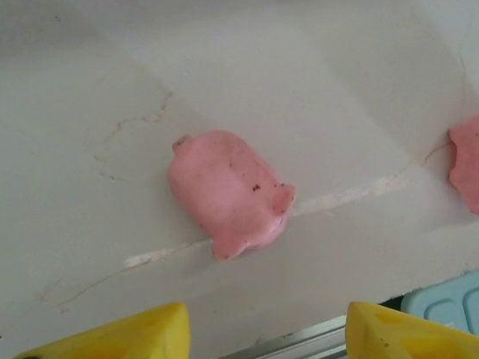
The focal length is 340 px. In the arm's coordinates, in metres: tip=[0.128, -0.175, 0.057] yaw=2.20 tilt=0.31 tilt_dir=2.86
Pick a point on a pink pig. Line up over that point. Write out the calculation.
Pink pig: at (229, 190)
Where the gripper would land: (239, 252)
Gap right in the image ≈ -0.006 m
Gap up in the image ≈ 0.032 m
Image right, in the arm's axes = (cos(yaw), sin(yaw)) = (cos(2.20), sin(2.20)) = (-0.589, 0.808)
Image up, in the arm's axes = (-sin(yaw), cos(yaw)) = (-0.808, -0.589)
Move = gap right × image right + gap up × image up = -0.006 × (-0.589, 0.808) + 0.032 × (-0.808, -0.589) = (-0.022, -0.024) m
New position = tip + move = (0.128, -0.175) + (-0.022, -0.024) = (0.106, -0.199) m
Distance to move = √((-0.022)² + (-0.024)²) = 0.033 m
Already lined up (within 0.02 m)? 0.033 ≥ 0.02, so no
